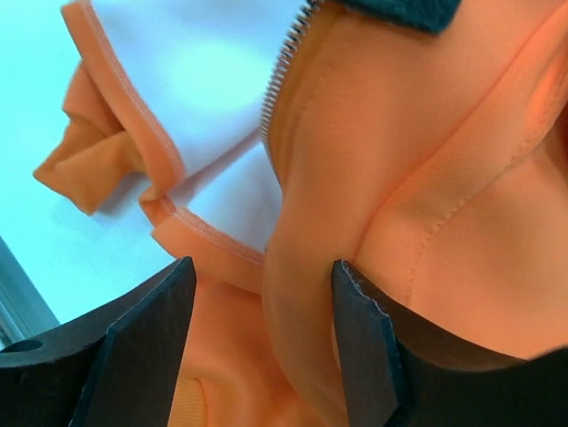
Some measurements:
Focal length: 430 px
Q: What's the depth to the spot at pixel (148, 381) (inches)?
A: 3.9
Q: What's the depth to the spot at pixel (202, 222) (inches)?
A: 9.8
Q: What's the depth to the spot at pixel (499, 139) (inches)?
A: 4.8
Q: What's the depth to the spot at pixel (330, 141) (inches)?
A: 5.0
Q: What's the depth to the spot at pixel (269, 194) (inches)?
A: 10.4
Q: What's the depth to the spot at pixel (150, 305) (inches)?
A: 3.9
